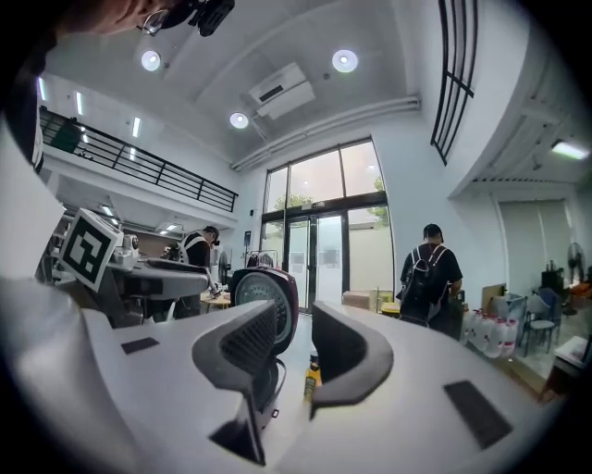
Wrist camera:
### Find the depth of the lid at <313, 357>.
35 centimeters

### Please tell me the depth of the surface at <357, 154> as seen from the camera.
315 centimeters

### For the surface at <245, 118> and the surface at <406, 238>, which is farther from the camera?
the surface at <245, 118>

### how far away is the surface at <363, 158> from the camera in this shot
304 centimeters

### Of the surface at <385, 191> and the surface at <304, 311>, which is a longer way from the camera?
the surface at <304, 311>

### Say how far the lid at <313, 357> is from the surface at <385, 191>.
319 centimeters

### depth of the surface at <351, 213>
301 centimeters

### Give an estimate of the distance between the surface at <357, 154> and the surface at <245, 118>.
315 centimeters

